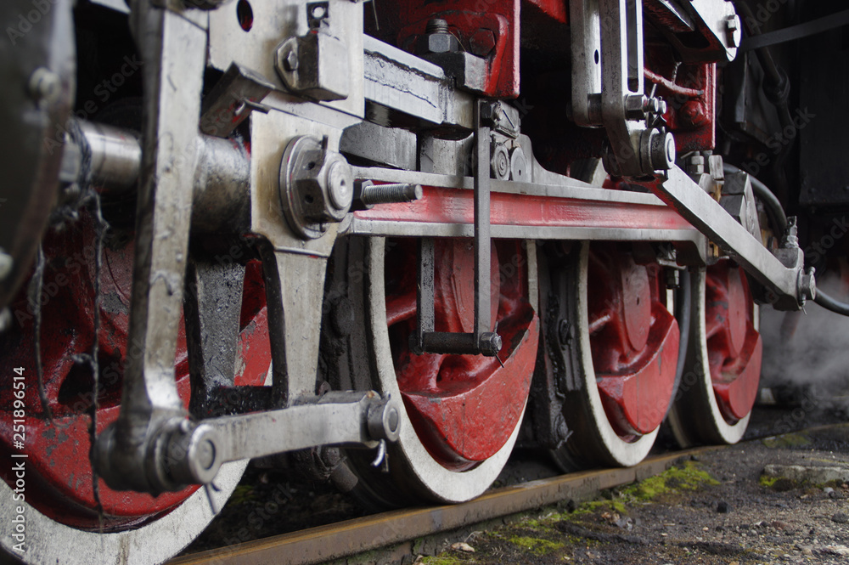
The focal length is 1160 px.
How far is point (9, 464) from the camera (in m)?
2.196
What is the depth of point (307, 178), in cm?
203.5
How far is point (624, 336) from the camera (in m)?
3.740
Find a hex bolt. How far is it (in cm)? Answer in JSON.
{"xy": [388, 193], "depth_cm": 218.4}
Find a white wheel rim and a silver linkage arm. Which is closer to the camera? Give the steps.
White wheel rim: pixel (407, 433), depth: about 280.3 cm
Silver linkage arm: pixel (278, 434), depth: about 195.0 cm
Comparison: 195.0 < 280.3
Closer: silver linkage arm
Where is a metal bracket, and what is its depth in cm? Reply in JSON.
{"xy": [481, 266], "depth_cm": 256.1}
